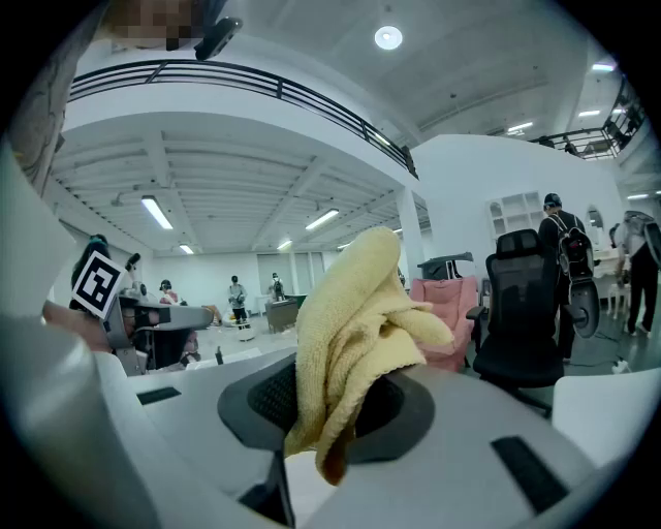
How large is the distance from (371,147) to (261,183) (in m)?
1.77

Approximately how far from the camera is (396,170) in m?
2.29

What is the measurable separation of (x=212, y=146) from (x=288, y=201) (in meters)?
1.50

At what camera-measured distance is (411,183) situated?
8.733 feet

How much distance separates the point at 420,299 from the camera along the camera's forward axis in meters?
1.43

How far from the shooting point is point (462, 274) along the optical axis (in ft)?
5.24

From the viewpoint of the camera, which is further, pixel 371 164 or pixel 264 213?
pixel 264 213

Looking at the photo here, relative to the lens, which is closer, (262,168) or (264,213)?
(262,168)

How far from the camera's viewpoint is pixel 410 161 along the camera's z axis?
10.974 ft

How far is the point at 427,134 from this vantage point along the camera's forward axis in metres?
4.26

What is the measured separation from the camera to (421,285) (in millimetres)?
1490

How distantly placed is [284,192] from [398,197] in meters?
2.09

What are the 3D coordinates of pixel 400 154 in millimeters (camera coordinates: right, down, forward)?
(1638, -2691, 3064)

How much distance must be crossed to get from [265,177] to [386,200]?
2.53 metres

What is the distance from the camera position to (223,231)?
3.67 meters

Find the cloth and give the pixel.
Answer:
(355, 332)

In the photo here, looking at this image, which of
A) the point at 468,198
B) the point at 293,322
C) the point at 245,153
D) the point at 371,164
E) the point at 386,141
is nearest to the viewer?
the point at 245,153

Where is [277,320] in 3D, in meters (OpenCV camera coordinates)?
(-1.458, 1.450, 3.914)
